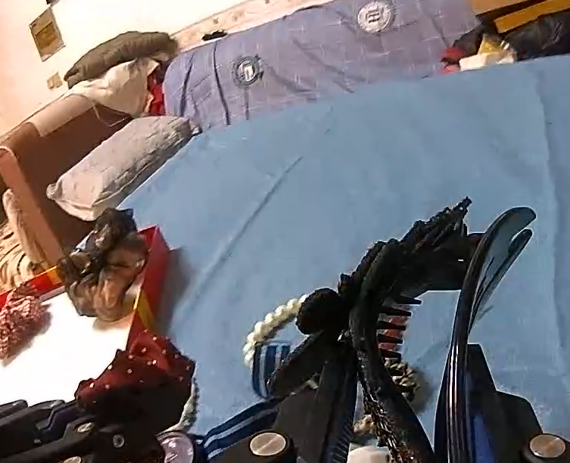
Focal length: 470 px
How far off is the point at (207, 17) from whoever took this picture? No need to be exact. Looks like 2.09 m.
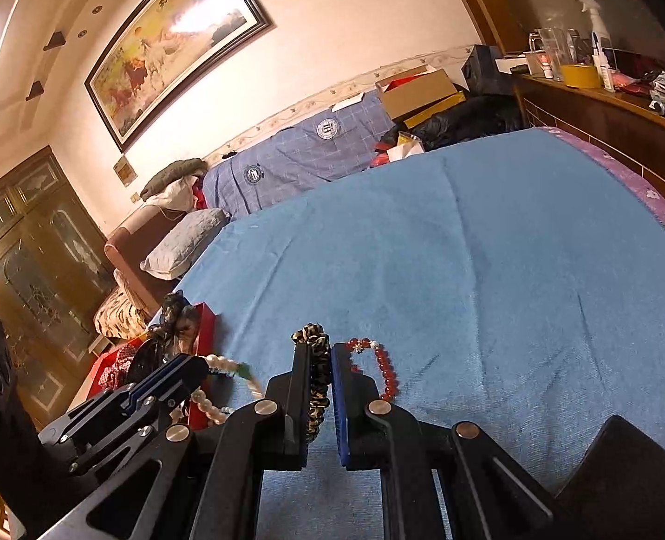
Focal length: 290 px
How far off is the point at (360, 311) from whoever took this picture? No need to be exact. Looks like 0.29 m.
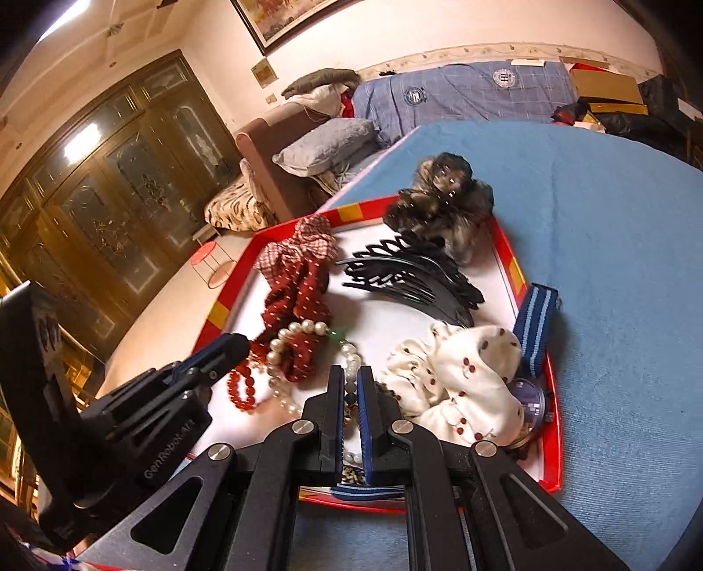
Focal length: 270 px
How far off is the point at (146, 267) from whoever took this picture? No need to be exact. Looks like 2.61 m.
